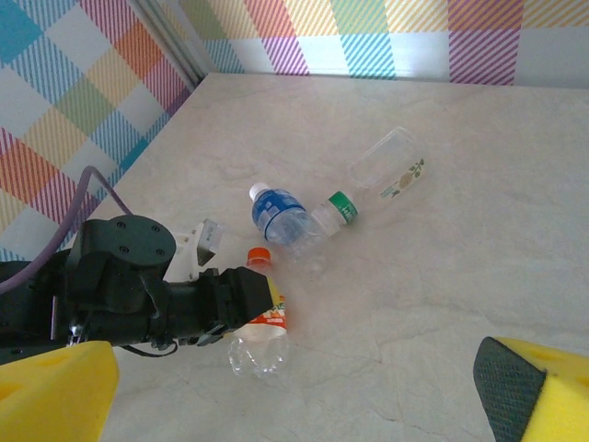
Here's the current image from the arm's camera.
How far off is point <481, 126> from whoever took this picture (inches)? 19.1 inches.
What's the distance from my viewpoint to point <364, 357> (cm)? 38.2 centimeters.
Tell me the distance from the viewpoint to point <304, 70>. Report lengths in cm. 70.1 centimeters.
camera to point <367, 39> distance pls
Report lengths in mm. 572 millimeters.
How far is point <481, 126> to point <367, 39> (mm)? 229 millimeters.
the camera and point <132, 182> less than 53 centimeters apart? Nope.
